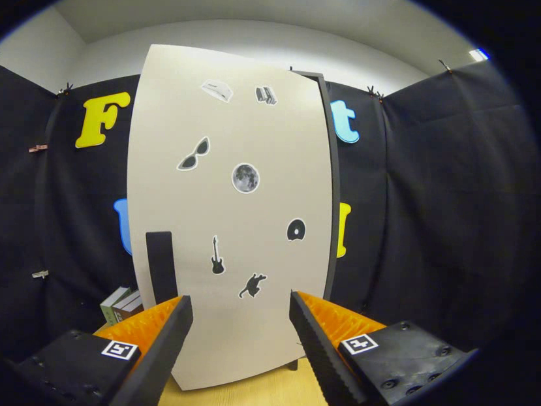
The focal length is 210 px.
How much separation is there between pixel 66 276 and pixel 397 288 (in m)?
1.766

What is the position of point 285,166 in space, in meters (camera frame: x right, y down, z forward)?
(0.024, -0.066, 0.331)

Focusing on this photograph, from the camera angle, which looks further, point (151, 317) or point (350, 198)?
point (350, 198)

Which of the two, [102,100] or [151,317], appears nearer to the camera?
[151,317]

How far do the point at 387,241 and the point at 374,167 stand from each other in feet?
1.667

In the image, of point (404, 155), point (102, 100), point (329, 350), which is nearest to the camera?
point (329, 350)

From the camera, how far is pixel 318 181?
0.372 meters

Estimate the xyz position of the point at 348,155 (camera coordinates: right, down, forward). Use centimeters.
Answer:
(42.6, -28.8, 107.4)

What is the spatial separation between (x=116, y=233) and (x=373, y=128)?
1.445 meters

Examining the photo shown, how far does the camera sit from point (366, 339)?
0.072m

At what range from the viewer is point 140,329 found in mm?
82

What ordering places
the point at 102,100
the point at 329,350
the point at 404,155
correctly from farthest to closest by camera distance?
the point at 404,155 → the point at 102,100 → the point at 329,350

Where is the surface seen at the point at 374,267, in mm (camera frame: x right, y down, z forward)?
(684, 465, 1210)

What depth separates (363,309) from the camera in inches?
49.82

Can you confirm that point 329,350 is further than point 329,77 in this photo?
No

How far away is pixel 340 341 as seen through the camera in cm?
8.1

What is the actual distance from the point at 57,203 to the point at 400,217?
1.730 metres

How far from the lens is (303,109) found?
35.7 centimetres

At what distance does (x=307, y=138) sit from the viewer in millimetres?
358

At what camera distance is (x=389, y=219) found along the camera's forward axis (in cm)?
115.6

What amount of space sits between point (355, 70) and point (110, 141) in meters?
1.503

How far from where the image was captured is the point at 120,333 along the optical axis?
0.072 metres

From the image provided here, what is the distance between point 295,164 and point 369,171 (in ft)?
3.112
